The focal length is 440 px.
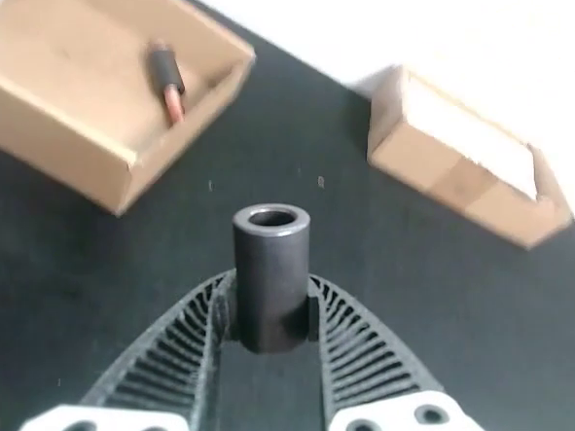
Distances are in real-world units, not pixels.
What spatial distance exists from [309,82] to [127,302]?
29.0 centimetres

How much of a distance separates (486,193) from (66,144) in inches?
12.65

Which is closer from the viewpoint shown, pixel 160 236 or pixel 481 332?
pixel 160 236

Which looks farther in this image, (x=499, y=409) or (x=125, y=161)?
(x=499, y=409)

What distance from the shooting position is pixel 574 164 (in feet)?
1.582

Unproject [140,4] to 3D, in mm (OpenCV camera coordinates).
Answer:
(-104, -149, 312)

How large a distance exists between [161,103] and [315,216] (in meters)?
0.133

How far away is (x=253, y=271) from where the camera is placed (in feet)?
0.369

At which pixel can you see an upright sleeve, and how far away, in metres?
(269, 254), 0.108 metres

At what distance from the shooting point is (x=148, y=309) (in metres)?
0.215

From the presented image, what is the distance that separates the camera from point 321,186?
0.335 meters

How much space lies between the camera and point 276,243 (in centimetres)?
10.7

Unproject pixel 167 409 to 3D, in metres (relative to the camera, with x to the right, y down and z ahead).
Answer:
(-0.022, 0.035, 0.081)

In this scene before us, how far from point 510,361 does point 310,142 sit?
22.1 centimetres

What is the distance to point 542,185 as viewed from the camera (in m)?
0.421

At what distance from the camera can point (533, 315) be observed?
0.365 meters

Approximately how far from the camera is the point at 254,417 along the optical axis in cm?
20.7

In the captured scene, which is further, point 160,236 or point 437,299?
point 437,299
